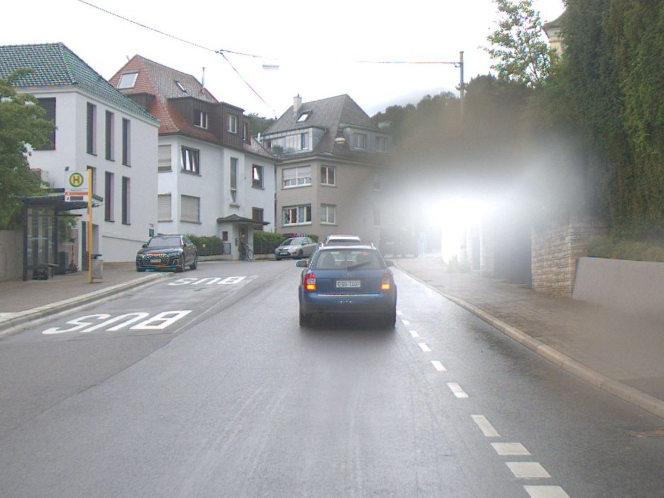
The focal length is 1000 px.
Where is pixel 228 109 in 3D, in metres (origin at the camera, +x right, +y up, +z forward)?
(-7.12, 9.10, 68.72)

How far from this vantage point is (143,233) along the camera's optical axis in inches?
2122

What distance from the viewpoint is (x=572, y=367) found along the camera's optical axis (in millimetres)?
12003

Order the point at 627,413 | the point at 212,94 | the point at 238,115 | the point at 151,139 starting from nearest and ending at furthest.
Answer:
1. the point at 627,413
2. the point at 151,139
3. the point at 238,115
4. the point at 212,94

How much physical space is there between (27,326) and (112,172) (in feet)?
105

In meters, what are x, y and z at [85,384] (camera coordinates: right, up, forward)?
(-2.69, -1.41, 10.97)

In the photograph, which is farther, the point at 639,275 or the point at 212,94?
the point at 212,94

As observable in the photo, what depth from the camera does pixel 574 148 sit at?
2172 centimetres

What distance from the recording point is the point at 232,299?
23.7 meters

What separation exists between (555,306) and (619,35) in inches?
201

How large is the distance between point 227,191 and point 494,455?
203 feet

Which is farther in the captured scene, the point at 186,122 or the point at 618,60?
the point at 186,122

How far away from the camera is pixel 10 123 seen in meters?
33.9

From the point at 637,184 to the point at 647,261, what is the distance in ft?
6.60

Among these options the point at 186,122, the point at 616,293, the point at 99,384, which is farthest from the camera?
the point at 186,122

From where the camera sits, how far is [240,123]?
7048 centimetres

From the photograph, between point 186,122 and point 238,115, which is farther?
point 238,115

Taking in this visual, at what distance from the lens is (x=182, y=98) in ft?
219

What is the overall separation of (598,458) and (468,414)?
1886mm

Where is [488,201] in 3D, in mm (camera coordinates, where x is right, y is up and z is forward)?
(5444, 1566, 34651)

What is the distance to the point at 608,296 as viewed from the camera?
64.3ft

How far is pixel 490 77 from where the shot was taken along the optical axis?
2705 cm

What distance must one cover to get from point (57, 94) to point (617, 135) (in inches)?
1304
